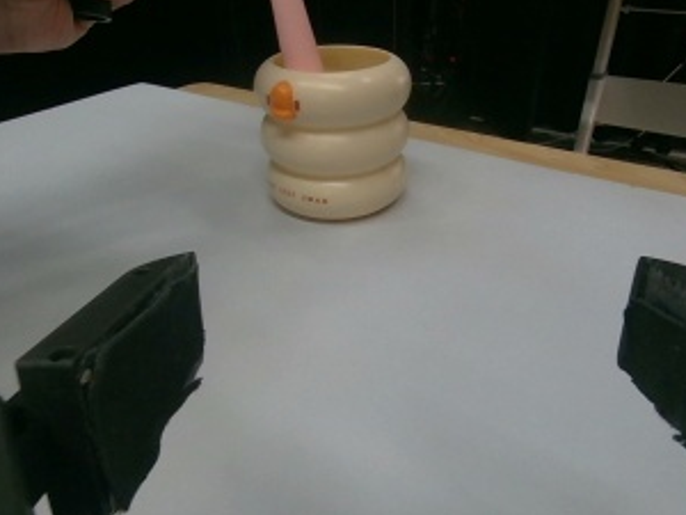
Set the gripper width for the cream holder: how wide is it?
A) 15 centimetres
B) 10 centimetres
B) 10 centimetres
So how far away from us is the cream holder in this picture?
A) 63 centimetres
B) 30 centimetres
B) 30 centimetres
